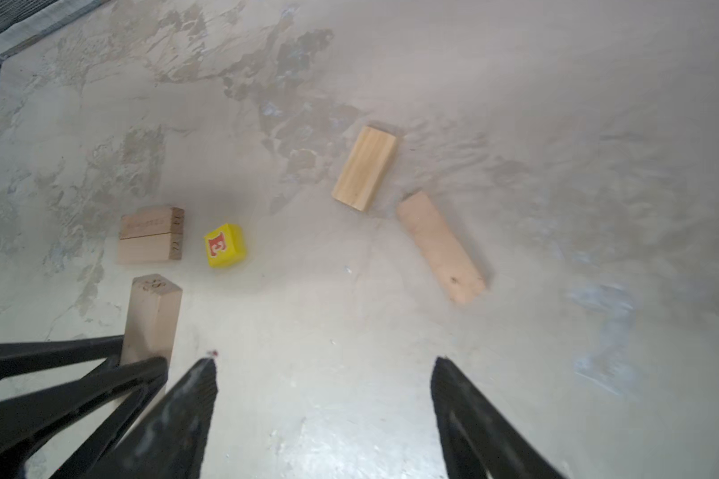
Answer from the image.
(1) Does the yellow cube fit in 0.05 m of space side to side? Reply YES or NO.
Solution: YES
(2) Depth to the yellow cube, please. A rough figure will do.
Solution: 0.26 m
